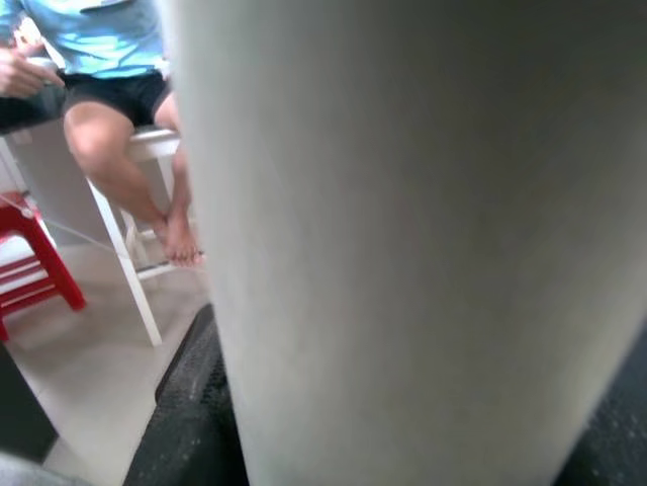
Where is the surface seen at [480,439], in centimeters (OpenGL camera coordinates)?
(2.3, -3.0, -6.1)

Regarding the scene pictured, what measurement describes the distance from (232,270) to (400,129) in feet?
0.10

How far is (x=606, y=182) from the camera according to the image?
4.5 centimetres

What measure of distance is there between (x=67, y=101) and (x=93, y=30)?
17.3cm

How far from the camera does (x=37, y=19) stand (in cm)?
90.1

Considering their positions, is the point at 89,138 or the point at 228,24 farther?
the point at 89,138

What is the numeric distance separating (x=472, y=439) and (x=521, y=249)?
3.2 centimetres

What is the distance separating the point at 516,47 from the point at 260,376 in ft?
0.18

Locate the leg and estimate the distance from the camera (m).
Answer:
(404, 243), 0.048 m

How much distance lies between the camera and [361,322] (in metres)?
0.05

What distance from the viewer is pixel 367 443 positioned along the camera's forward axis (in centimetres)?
6.2

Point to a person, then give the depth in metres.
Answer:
(101, 101), 0.953 metres

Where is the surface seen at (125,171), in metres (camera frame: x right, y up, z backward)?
(-0.471, 0.162, -0.961)

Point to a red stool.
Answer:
(57, 270)

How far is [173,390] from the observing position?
0.216ft

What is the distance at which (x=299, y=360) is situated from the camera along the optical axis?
5.8 centimetres

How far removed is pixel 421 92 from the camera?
42 mm

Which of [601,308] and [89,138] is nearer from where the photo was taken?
[601,308]

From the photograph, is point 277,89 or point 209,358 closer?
point 277,89

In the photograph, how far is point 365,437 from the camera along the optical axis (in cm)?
6.1
